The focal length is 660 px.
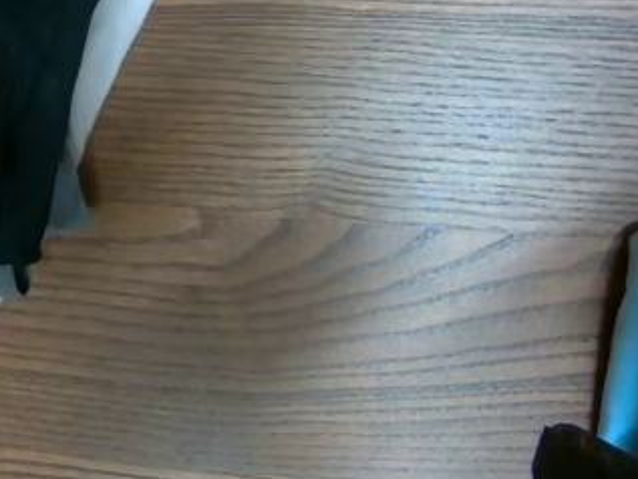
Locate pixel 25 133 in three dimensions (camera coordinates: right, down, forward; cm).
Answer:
(-8.9, -3.2, 18.8)

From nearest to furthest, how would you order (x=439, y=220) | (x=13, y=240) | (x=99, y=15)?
(x=13, y=240) < (x=99, y=15) < (x=439, y=220)

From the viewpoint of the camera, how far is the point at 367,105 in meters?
0.281

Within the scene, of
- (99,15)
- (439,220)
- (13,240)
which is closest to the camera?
(13,240)

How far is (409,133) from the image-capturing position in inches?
11.15

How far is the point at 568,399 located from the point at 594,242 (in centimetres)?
6.9

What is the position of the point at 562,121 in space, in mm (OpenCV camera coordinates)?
(99, -49, 284)

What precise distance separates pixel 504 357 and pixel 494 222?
5.9cm

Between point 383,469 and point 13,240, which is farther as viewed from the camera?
point 383,469

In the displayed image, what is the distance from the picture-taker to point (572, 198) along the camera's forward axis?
0.947 feet

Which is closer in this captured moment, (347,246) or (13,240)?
(13,240)

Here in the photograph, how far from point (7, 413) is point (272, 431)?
127 millimetres

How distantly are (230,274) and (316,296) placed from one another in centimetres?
3.9

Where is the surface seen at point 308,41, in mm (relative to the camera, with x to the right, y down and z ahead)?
(-5, -84, 277)

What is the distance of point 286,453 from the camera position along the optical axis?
301 mm

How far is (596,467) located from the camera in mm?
87

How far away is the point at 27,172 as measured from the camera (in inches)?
7.57

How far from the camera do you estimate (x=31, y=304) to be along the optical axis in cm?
28.9

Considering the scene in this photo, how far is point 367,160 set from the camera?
284mm

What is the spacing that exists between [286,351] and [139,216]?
89 millimetres

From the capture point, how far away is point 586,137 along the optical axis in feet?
0.936

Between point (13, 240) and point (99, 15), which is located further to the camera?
point (99, 15)

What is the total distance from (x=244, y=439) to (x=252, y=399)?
20 mm
